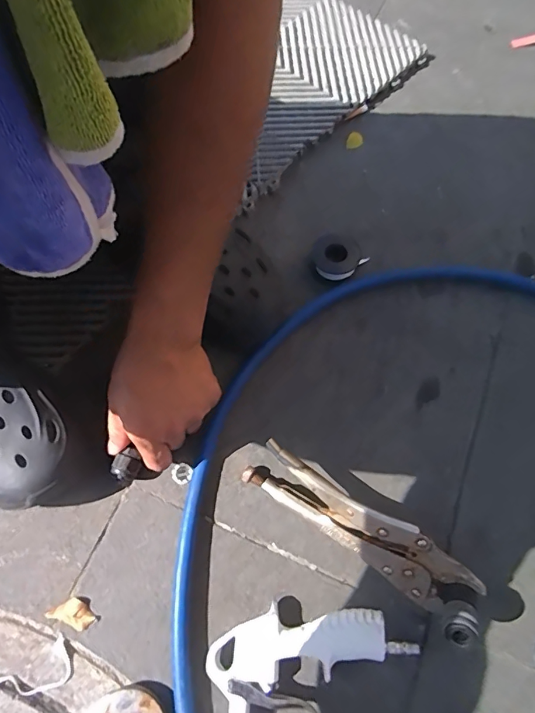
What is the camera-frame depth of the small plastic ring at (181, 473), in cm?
44.6
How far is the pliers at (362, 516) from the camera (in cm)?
41.2
